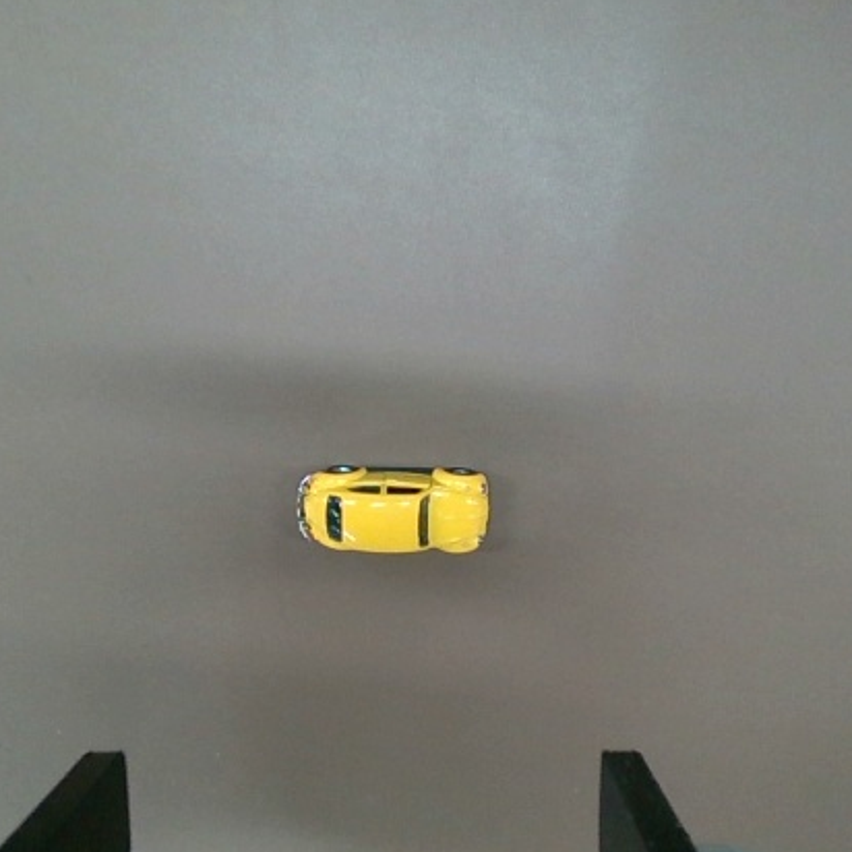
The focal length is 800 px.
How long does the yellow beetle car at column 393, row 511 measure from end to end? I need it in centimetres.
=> 10.9
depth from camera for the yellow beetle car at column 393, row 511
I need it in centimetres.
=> 43.8
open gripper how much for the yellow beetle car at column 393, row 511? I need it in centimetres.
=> 4.8
